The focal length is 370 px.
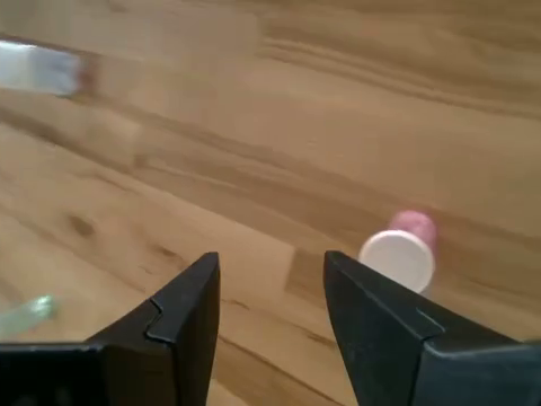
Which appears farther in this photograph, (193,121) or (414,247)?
(193,121)

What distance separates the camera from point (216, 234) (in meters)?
0.258

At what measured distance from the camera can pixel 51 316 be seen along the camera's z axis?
1.217 ft

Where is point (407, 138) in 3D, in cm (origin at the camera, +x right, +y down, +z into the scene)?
(7.0, -3.4, 19.5)

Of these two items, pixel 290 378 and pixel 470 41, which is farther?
pixel 290 378

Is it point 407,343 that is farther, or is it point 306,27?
point 306,27

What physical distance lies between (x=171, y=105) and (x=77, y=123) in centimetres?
10.6

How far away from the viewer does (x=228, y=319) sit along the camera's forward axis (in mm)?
267

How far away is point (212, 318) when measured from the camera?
0.086 meters

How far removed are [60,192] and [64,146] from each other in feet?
0.150

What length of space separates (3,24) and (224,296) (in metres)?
0.327

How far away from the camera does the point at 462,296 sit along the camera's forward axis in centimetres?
19.7

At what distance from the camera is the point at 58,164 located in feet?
1.057

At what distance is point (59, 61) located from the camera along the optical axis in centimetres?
27.3

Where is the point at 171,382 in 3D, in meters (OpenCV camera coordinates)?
(-0.015, 0.028, 0.055)

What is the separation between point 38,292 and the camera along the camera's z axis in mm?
374

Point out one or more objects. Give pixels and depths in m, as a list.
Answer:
- pink bottle (399, 254): 0.151 m

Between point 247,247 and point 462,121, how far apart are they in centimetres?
14.5
